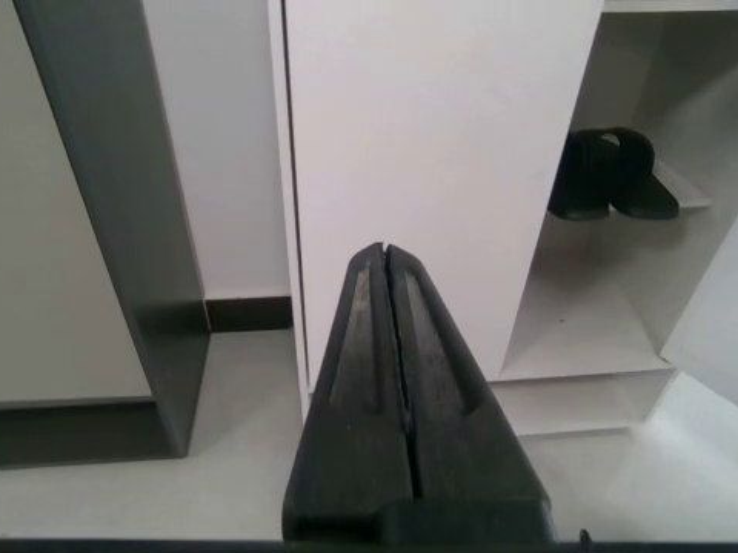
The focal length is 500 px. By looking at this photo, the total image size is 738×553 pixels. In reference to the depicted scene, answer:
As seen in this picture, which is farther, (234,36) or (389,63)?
(234,36)

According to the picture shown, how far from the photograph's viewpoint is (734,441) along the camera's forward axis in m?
0.77

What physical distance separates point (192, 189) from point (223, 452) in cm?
37.5

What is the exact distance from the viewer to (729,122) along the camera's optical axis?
1.886 feet

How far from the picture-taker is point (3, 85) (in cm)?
37.4

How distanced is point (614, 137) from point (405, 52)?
38.8 centimetres

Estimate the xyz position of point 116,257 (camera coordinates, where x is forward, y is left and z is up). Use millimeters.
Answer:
(487, 246, 19)

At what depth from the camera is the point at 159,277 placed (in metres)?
0.61

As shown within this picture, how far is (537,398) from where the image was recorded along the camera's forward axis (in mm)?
756

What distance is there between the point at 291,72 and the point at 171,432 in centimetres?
48.3

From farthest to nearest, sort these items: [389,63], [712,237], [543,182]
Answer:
1. [712,237]
2. [543,182]
3. [389,63]

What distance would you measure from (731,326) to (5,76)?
0.74 meters

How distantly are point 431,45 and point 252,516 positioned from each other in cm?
57.8

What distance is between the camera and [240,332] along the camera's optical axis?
87.2 cm

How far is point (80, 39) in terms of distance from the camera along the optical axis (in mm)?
422

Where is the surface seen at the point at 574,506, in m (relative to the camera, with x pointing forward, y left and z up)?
(0.689, -0.271, -0.305)

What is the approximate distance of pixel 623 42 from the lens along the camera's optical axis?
0.68 metres

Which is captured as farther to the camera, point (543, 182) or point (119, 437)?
point (119, 437)

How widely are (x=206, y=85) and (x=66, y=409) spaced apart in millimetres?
476

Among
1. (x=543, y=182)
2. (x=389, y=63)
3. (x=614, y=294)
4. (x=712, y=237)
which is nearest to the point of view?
(x=389, y=63)

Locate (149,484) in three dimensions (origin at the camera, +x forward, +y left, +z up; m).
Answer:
(0.666, 0.292, -0.278)

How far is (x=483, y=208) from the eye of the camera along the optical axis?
1.611 ft

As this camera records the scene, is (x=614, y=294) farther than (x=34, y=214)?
Yes
